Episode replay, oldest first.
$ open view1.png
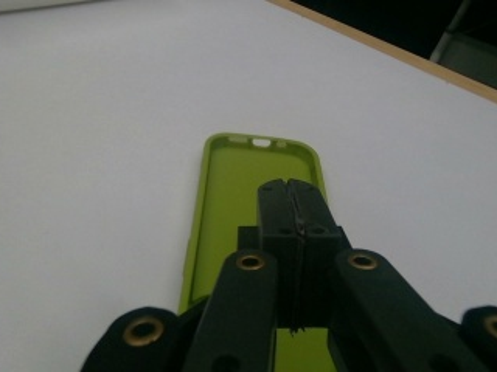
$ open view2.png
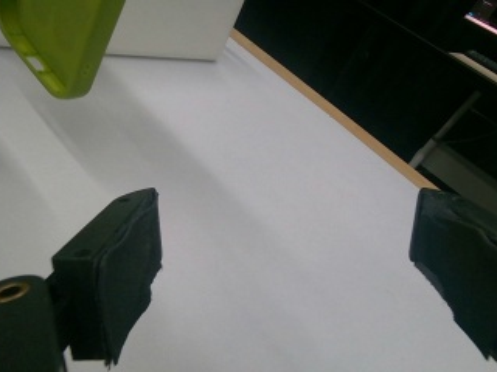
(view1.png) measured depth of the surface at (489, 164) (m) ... 0.27
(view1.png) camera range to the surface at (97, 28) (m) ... 0.33
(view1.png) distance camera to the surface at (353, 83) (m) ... 0.34
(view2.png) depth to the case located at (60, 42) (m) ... 0.18
